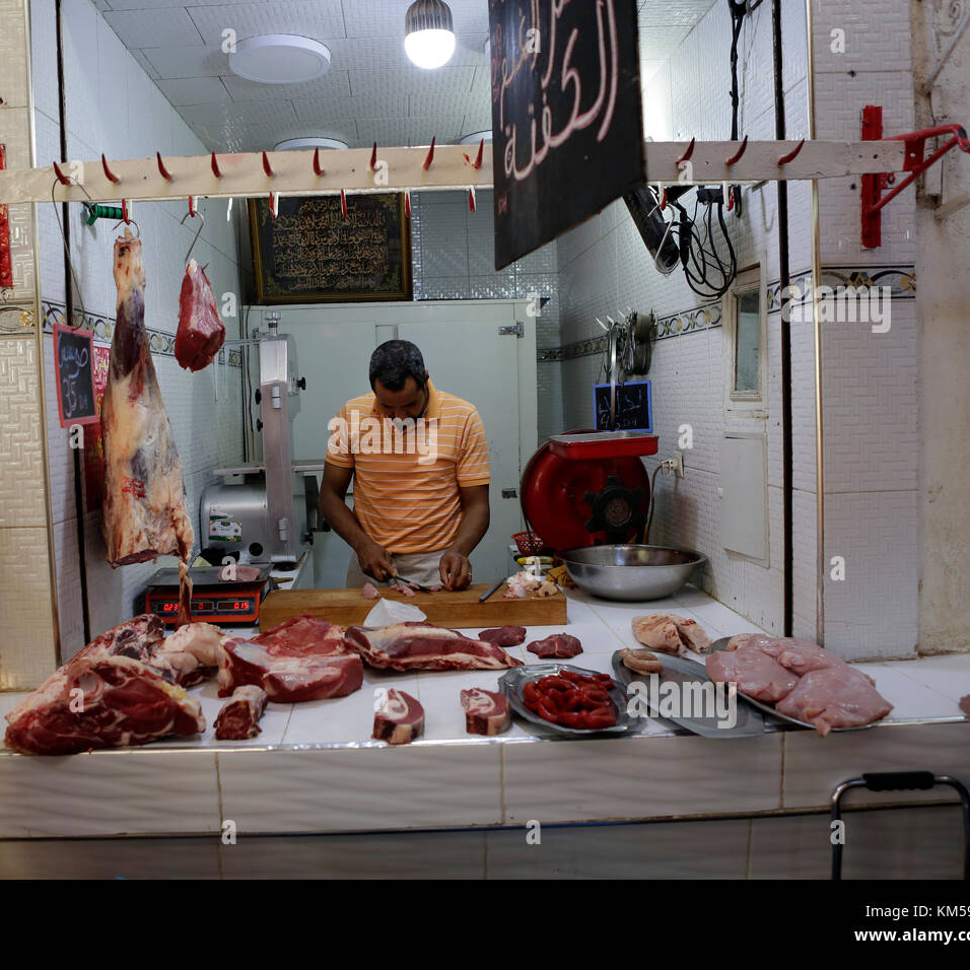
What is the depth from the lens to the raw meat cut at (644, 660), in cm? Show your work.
Opposite edges: (621, 661), (662, 664)
Actual size parallel to the image plane ~ 14.9 cm
Size in the image = sqrt((662 - 621)**2 + (664 - 661)**2) = 41 px
Focal length ~ 770 px
Depth = focal length * actual size / size in the image = 770 * 14.9 / 41 = 279.8 cm
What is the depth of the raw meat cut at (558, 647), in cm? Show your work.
Opposite edges: (526, 645), (582, 645)
Actual size parallel to the image plane ~ 21.7 cm
Size in the image = 582 - 526 = 56 px
Depth = focal length * actual size / size in the image = 770 * 21.7 / 56 = 298.4 cm
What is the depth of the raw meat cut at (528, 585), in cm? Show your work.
Opposite edges: (505, 585), (558, 587)
Actual size parallel to the image plane ~ 23.9 cm
Size in the image = sqrt((558 - 505)**2 + (587 - 585)**2) = 53 px
Depth = focal length * actual size / size in the image = 770 * 23.9 / 53 = 347.2 cm
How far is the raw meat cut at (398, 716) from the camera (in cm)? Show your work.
Opposite edges: (395, 688), (395, 745)
Actual size parallel to the image plane ~ 17.7 cm
Size in the image = 745 - 688 = 57 px
Depth = focal length * actual size / size in the image = 770 * 17.7 / 57 = 239.1 cm
